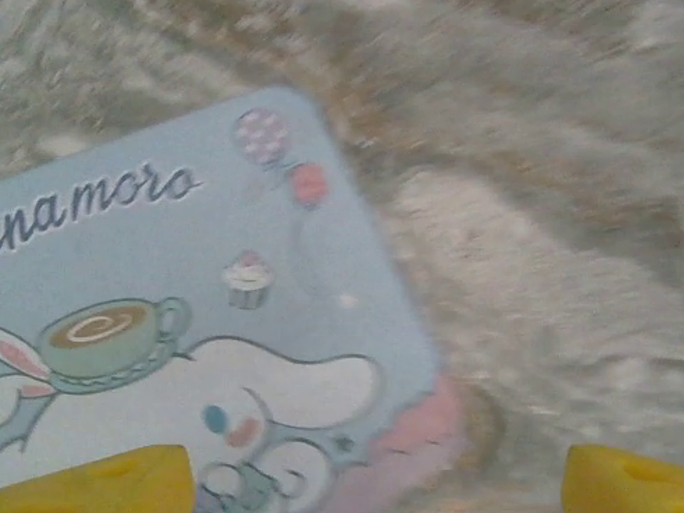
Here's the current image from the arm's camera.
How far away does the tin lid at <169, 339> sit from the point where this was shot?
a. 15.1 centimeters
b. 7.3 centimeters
a
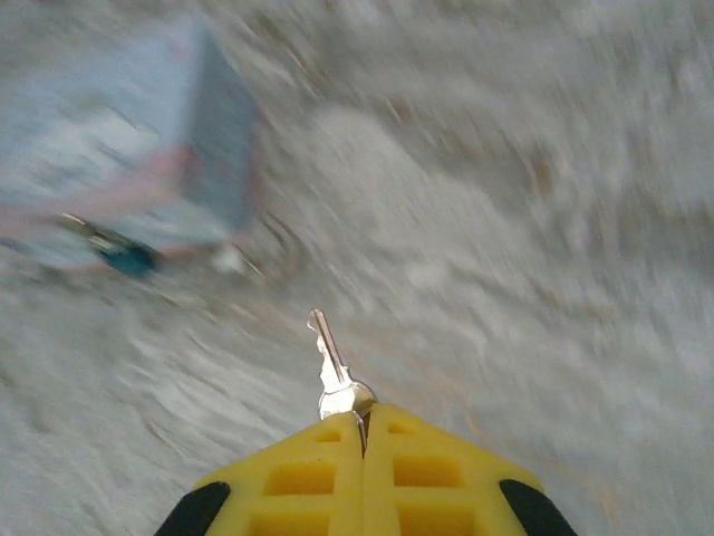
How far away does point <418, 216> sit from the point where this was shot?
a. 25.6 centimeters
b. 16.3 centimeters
a
